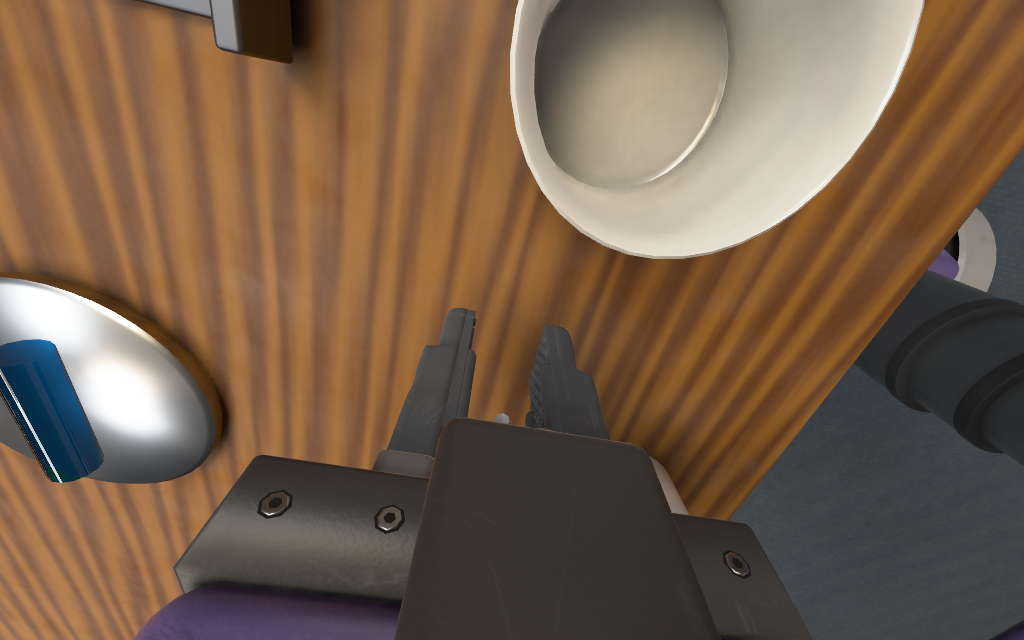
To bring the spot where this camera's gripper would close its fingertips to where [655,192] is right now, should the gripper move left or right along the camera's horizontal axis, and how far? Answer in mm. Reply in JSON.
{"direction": "right", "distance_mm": 72}

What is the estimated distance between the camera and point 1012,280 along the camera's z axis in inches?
40.86

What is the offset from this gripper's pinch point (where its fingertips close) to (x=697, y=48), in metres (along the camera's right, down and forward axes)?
(0.087, -0.133, 0.015)

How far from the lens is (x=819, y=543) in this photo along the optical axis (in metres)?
1.63

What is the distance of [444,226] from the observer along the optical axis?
21.7 centimetres

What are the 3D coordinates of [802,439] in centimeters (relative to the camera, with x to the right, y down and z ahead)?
(101.3, 41.7, 133.1)

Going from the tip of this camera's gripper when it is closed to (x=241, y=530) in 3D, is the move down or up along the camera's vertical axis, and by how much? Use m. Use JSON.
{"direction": "down", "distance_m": 0.020}

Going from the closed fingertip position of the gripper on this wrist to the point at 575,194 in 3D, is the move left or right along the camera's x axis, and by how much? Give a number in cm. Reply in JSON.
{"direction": "right", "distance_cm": 2.5}

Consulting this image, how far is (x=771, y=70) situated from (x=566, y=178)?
86 mm

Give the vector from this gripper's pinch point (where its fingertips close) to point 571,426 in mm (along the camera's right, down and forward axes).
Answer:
(20, 18, -54)

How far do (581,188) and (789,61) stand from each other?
84 millimetres

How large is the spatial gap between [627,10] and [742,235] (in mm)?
117

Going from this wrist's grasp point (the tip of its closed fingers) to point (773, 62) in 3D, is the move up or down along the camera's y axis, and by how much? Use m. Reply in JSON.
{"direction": "up", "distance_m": 0.108}

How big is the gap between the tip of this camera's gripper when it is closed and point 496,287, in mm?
83

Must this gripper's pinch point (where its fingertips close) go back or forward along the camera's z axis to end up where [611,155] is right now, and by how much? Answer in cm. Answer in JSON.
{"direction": "forward", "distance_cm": 3.7}

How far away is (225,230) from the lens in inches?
8.59

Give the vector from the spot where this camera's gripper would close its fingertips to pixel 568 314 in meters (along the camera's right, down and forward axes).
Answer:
(0.039, -0.014, 0.086)

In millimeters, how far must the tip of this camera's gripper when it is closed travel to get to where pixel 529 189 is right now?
95

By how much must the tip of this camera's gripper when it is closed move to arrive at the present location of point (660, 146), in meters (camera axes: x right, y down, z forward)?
(0.078, -0.098, 0.034)

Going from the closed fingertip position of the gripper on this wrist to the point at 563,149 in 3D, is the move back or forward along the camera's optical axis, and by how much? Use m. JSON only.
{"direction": "forward", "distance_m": 0.035}
